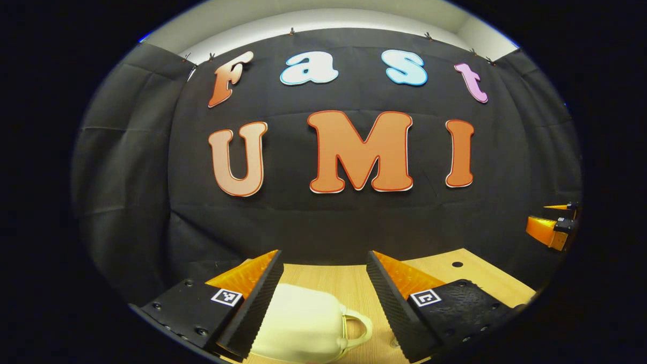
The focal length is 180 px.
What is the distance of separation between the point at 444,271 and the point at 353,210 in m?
0.47

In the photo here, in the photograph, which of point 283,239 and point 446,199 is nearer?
point 446,199

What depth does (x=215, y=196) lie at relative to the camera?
2.088 feet

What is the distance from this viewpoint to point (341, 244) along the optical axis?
627 mm

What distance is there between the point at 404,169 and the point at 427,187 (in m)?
0.11

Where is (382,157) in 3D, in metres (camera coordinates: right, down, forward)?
(0.194, -0.094, 0.537)

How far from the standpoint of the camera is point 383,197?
1.844 ft

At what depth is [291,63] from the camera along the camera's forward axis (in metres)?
0.50

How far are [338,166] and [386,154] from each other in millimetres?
166

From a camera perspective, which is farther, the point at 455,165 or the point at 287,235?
the point at 287,235

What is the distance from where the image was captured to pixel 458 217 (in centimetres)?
49.3

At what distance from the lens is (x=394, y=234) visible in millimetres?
577

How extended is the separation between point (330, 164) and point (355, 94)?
0.953ft

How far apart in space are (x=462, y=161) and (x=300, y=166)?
0.58 m

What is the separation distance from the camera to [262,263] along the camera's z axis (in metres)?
0.12

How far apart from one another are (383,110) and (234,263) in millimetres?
997

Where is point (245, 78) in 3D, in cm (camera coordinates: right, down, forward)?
(-32.1, -48.5, 53.0)

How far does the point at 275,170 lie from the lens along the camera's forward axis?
59.5 centimetres

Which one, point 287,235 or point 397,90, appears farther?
point 287,235

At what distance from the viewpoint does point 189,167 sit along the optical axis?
2.077 feet

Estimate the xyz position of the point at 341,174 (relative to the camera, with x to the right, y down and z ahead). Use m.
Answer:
(0.059, -0.030, 0.572)
